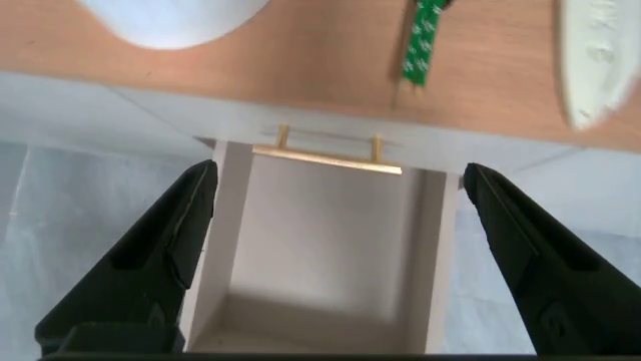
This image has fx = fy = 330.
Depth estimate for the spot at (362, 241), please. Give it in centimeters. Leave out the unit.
56.8
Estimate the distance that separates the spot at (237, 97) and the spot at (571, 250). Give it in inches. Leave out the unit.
7.2
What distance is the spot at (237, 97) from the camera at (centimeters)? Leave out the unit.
20.7
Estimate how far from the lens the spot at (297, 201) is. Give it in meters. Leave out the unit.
0.580
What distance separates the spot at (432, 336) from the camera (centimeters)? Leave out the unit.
42.4
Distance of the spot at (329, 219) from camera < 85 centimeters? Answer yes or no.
Yes.
